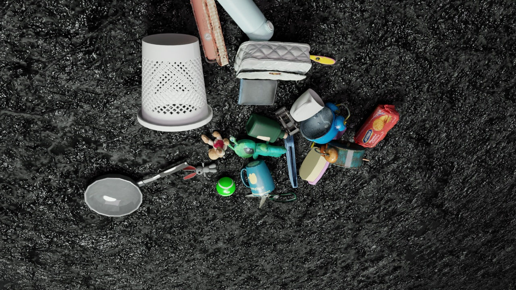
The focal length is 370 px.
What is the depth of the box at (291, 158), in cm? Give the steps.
Endpoints: (288, 135), (294, 188)
Actual size ≈ 18.0 cm
Apparent size = √((294 - 288)² + (188 - 135)²) = 53 px
Depth = focal length · actual size / apparent size = 370 · 18.0 / 53 = 125.7 cm
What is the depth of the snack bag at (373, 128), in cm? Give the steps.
Endpoints: (393, 105), (361, 145)
Actual size ≈ 17.1 cm
Apparent size = √((393 - 361)² + (145 - 105)²) = 51 px
Depth = focal length · actual size / apparent size = 370 · 17.1 / 51 = 124.1 cm
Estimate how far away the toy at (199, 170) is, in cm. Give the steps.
Endpoints: (182, 169), (216, 164)
Actual size ≈ 11.4 cm
Apparent size = √((216 - 182)² + (169 - 164)²) = 34 px
Depth = focal length · actual size / apparent size = 370 · 11.4 / 34 = 124.1 cm
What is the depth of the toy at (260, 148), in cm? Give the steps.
Endpoints: (229, 140), (286, 152)
Actual size ≈ 18.6 cm
Apparent size = √((286 - 229)² + (152 - 140)²) = 58 px
Depth = focal length · actual size / apparent size = 370 · 18.6 / 58 = 118.7 cm
